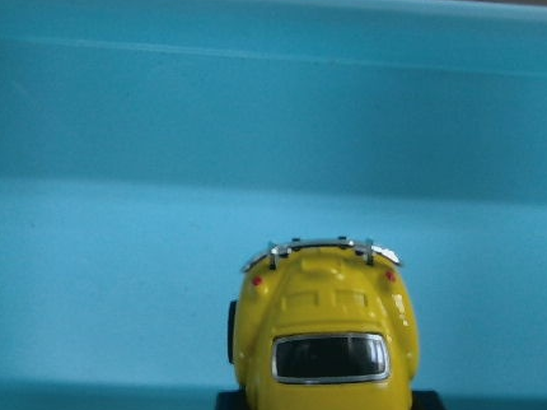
How far into the scene is the spot at <38, 57>, counting from the camera?
(a) 25 centimetres (b) 14 centimetres
(a) 25 centimetres

How far away does the spot at <197, 120> sit from the point where this was shot?
(a) 69 centimetres (b) 26 centimetres (c) 42 centimetres
(b) 26 centimetres

How far does the camera sit from the spot at <421, 238>?
(a) 27 centimetres (b) 10 centimetres (c) 17 centimetres
(a) 27 centimetres

Out of the spot at <260, 402> and the spot at <43, 304>, which is closer in?
(a) the spot at <43, 304> (b) the spot at <260, 402>
(b) the spot at <260, 402>

Find the depth of the spot at <172, 217>.
(a) 27 centimetres (b) 44 centimetres
(a) 27 centimetres

Straight-line distance, the spot at <197, 120> to the spot at <260, 402>?
(a) 15 centimetres (b) 33 centimetres
(a) 15 centimetres

The spot at <43, 304> and the spot at <289, 80>: distance?
(a) 2 centimetres (b) 15 centimetres (c) 7 centimetres (d) 3 centimetres
(b) 15 centimetres

